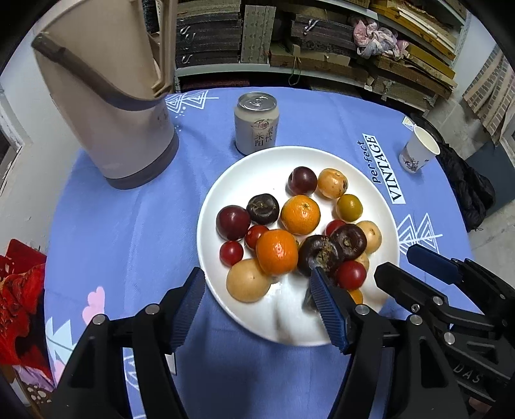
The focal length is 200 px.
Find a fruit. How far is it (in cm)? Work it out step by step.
Pixel: (301, 211)
Edges: (285, 203), (315, 227)
Size in pixels = √((315 − 285)² + (227 − 203)²) = 38 px
Real size ≈ 4.5 cm
Depth = focal length × real size ÷ size in pixels = 200 × 4.5 ÷ 38 = 23.7 cm
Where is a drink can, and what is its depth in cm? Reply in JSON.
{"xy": [256, 111], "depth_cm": 22.9}
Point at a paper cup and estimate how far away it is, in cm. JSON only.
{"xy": [421, 149], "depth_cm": 26.0}
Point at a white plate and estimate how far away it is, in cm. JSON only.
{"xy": [277, 317], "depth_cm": 19.7}
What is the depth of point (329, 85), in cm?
100.9
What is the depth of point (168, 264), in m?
0.23
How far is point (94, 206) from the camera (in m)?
0.25
